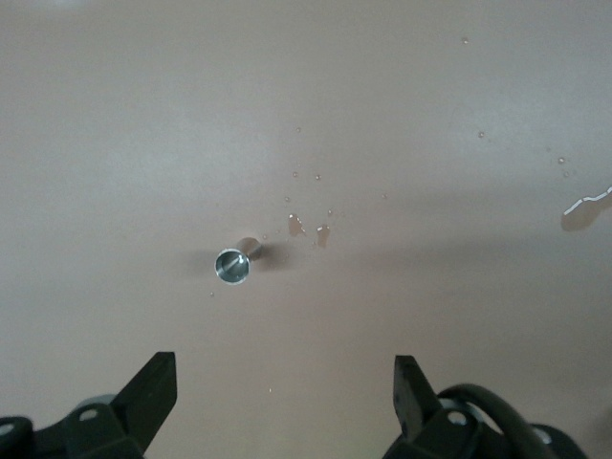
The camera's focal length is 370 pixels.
distance camera to pixel x=57, y=135	59 cm.
metal jigger (x, y)	x=231, y=265
